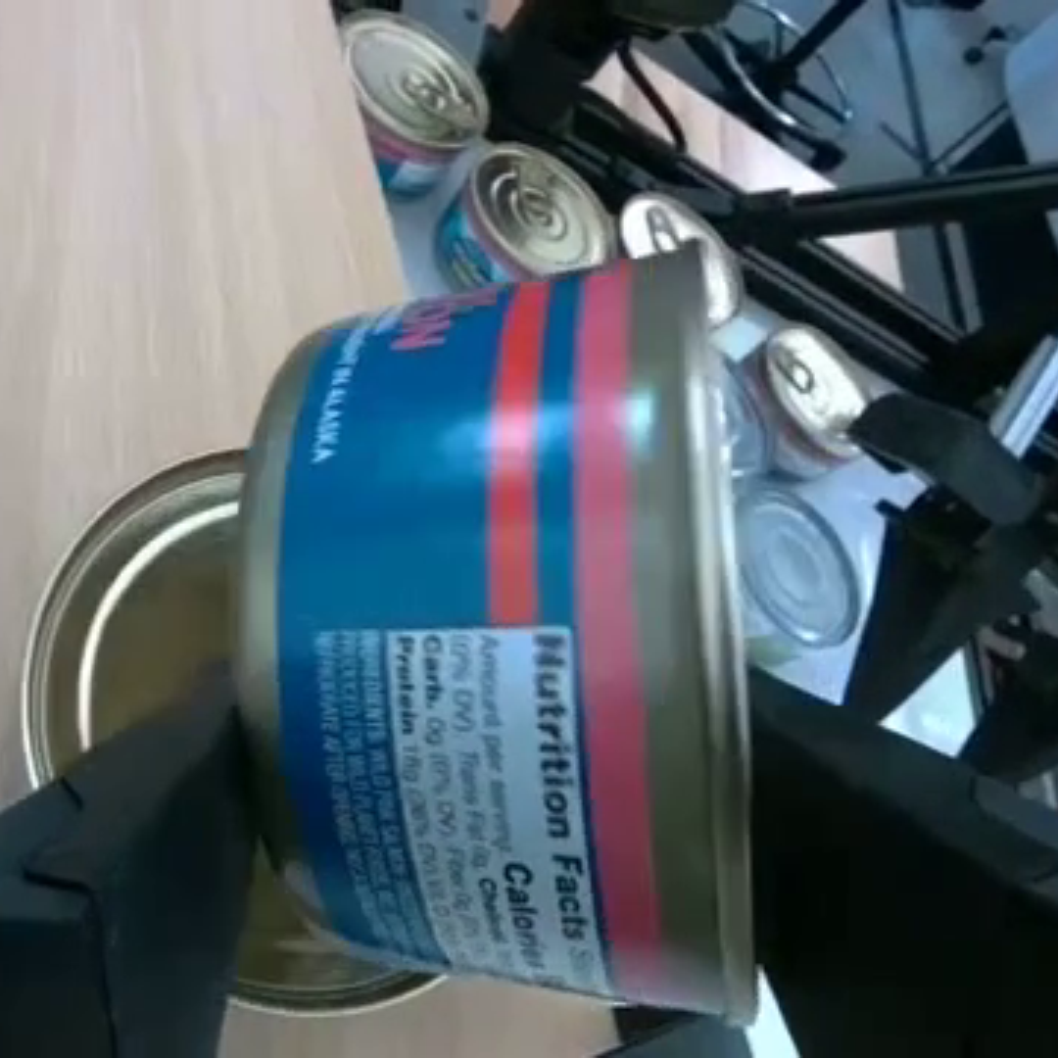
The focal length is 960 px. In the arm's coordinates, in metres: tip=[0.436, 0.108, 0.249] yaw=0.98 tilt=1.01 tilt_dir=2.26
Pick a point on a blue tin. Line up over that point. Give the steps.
Blue tin: pixel (512, 621)
Going straight down, the gripper lands at: (476, 704)
Error right in the image ≈ -0.014 m (measured in the arm's xy plane; from this camera angle, the point appears right of the landing spot)
Error up in the image ≈ -0.008 m (measured in the arm's xy plane; from this camera angle, the point appears above the landing spot)
Image right, in the arm's axes = (cos(yaw), sin(yaw)) = (cos(0.98), sin(0.98)) = (0.557, 0.830)
Image up, in the arm's axes = (-sin(yaw), cos(yaw)) = (-0.830, 0.557)
Move = error right · image right + error up · image up = -0.014 · (0.557, 0.830) + (-0.008) · (-0.830, 0.557) = (-0.001, -0.016) m
Goal = tip + move = (0.436, 0.108) + (-0.001, -0.016) = (0.435, 0.092) m
Length of the move = √((-0.001)² + (-0.016)²) = 0.016 m
Already lined up (within 0.02 m)? 0.016 < 0.02, so yes
